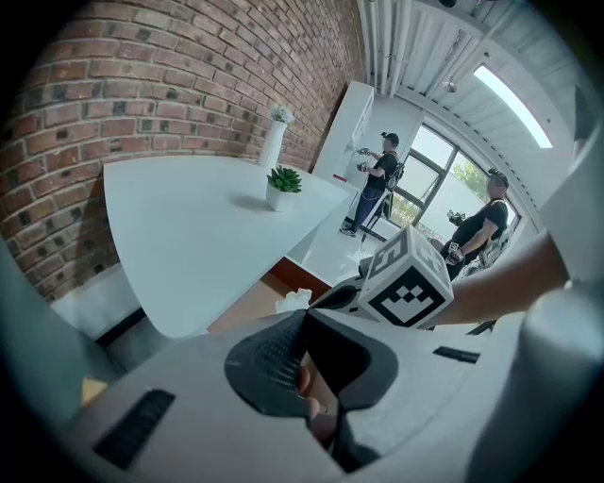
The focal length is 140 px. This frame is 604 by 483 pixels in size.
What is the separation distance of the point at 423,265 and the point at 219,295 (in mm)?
168

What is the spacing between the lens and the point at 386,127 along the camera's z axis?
7.014 ft

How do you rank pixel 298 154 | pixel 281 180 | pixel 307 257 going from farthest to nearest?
pixel 307 257, pixel 298 154, pixel 281 180

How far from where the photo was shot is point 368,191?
82.69 inches

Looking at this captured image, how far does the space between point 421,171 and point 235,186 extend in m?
3.596

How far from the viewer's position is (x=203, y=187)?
0.858 feet

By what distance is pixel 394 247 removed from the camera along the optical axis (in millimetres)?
129

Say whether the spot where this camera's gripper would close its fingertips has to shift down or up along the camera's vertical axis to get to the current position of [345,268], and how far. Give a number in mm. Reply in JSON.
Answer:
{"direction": "down", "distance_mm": 277}

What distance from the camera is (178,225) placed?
0.492ft

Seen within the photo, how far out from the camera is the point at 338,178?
1.979m

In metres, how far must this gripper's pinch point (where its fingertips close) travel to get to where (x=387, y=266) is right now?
0.073

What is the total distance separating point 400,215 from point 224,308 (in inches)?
139.67

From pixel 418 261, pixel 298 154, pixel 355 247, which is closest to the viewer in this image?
pixel 418 261

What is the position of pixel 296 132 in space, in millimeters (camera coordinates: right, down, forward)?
(-57, -910, 1036)

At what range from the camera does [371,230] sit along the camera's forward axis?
2902 millimetres

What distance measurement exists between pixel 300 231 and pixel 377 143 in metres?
3.142

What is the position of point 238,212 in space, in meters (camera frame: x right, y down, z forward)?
(-0.112, -0.048, 0.231)

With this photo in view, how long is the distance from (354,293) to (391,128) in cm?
339.9

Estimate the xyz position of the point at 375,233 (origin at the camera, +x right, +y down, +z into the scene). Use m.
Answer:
(1.540, -0.150, 2.894)

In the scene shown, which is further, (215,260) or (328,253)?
(328,253)

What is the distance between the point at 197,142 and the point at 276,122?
372 mm

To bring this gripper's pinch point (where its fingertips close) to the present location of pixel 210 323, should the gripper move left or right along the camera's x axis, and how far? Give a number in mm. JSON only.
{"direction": "left", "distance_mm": 82}

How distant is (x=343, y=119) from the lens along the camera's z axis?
1304 mm

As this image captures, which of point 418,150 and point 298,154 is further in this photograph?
point 418,150

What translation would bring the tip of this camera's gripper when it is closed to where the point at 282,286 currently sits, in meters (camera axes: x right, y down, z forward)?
(-0.076, 0.097, 0.342)

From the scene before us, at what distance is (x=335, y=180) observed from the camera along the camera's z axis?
166.3cm

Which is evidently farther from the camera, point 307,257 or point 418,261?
point 307,257
